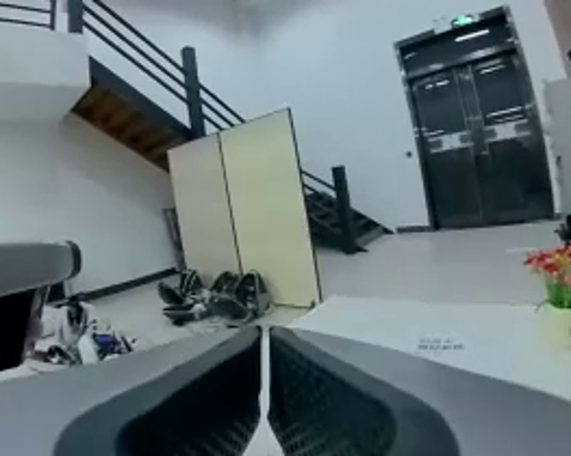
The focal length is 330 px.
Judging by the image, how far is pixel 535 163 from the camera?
4.213 metres

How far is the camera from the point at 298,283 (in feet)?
9.878

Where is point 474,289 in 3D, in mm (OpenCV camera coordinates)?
(1699, 597, 2782)

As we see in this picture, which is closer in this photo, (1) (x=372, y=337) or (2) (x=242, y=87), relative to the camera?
(1) (x=372, y=337)

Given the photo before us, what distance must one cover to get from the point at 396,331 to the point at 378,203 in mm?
5244

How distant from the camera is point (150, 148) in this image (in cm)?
457.9

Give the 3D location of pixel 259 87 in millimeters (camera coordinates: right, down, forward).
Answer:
(-544, -2976, 6511)

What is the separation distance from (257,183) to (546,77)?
451.0 centimetres

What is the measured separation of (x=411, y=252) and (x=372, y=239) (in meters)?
1.116

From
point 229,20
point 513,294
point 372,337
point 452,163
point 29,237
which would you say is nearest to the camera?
point 372,337

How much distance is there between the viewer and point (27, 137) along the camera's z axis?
3.456 metres

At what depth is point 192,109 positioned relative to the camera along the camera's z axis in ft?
13.372

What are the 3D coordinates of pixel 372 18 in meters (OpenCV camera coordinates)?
(1.611, -3.675, 4.995)

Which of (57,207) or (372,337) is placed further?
(57,207)

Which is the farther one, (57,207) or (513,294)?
(57,207)

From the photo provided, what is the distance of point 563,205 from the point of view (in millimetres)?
3541

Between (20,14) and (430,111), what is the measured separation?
597.4 centimetres

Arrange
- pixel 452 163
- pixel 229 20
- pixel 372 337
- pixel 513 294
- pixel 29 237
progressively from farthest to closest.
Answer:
pixel 229 20
pixel 452 163
pixel 29 237
pixel 513 294
pixel 372 337

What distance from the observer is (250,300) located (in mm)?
3052

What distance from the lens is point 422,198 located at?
534.5 centimetres

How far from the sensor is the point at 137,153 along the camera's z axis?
475.5cm

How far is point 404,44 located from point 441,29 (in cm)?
66.9

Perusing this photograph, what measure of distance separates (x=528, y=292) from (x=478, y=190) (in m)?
2.837
